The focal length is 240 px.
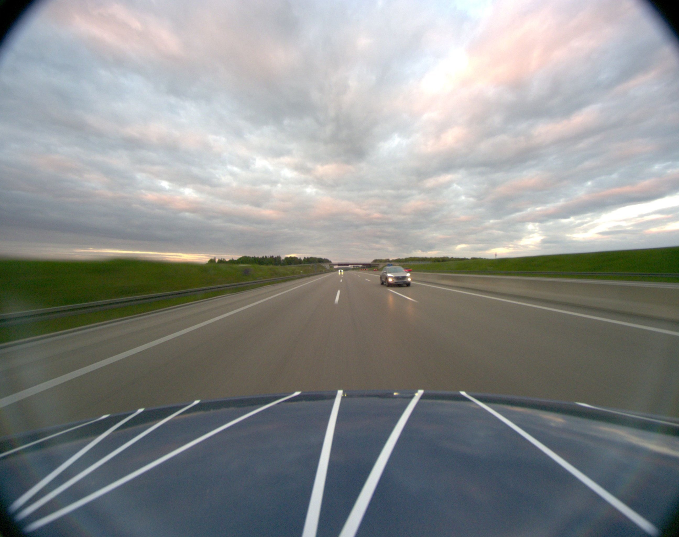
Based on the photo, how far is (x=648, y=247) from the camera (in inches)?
1054

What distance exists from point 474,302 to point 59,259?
60.2 feet

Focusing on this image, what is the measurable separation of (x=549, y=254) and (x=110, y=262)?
53.3 m

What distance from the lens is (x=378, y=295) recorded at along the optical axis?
1393cm

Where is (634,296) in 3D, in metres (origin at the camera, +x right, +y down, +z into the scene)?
(8.23, 0.72, 6.69)

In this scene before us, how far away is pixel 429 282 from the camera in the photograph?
22374mm

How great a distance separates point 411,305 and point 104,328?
1068 cm

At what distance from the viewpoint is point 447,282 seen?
18.6 m

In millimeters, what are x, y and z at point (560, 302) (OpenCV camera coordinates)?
(8085, 1173, 8787)

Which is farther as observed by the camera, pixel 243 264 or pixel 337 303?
pixel 243 264

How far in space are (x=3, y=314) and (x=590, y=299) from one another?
18685mm

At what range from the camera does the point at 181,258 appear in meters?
19.2

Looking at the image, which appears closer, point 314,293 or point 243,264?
point 314,293

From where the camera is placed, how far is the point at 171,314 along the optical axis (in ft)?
32.2

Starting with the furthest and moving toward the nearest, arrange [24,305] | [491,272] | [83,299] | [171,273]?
[491,272], [171,273], [83,299], [24,305]

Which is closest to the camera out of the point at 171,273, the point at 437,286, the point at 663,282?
the point at 171,273

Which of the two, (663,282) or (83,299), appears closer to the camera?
(83,299)

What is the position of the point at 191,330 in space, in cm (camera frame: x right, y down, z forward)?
(-440, 173, 701)

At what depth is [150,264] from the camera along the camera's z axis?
15.0 metres

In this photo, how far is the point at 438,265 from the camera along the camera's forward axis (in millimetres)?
79685

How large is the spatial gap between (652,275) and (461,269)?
40.9 metres

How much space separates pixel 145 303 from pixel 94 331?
81.9 inches

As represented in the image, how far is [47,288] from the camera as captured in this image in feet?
29.6
